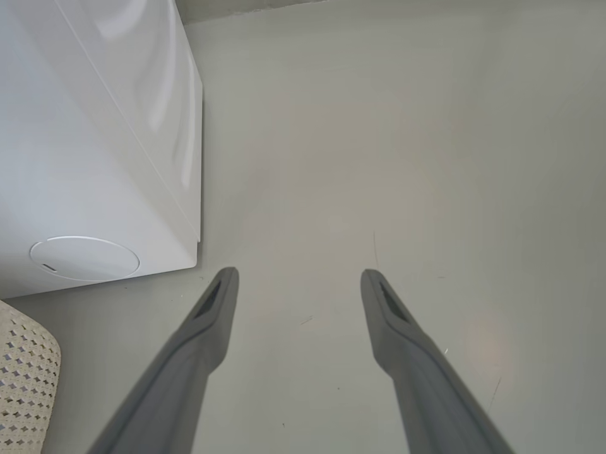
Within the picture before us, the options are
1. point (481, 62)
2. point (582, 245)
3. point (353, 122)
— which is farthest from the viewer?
point (481, 62)

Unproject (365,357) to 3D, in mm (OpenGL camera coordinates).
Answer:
(67, -140, -337)

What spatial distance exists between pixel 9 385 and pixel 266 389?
0.24 metres

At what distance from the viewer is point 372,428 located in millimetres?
303

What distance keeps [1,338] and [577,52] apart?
0.98 m

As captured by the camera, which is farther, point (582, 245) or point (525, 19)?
point (525, 19)

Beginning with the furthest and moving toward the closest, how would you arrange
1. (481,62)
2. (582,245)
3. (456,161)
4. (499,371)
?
(481,62) → (456,161) → (582,245) → (499,371)

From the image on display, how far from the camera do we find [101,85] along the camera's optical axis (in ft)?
0.70

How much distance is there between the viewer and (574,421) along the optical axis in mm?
295

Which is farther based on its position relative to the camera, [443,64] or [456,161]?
[443,64]

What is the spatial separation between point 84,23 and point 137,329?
0.31m

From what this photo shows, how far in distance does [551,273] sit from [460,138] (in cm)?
23.5

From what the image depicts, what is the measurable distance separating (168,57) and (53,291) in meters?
0.34

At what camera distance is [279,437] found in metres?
0.30

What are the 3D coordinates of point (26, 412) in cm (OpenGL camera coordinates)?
(-26.8, -18.0, -27.9)

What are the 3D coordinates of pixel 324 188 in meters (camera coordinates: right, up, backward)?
(0.032, 0.056, -0.460)

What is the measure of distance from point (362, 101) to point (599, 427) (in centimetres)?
52.4

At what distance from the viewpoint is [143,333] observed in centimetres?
36.3

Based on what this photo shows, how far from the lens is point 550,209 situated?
0.42m

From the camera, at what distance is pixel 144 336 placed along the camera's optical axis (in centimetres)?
36.1

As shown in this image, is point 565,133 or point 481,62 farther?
point 481,62

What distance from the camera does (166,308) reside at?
377 mm

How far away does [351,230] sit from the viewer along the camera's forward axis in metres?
0.42
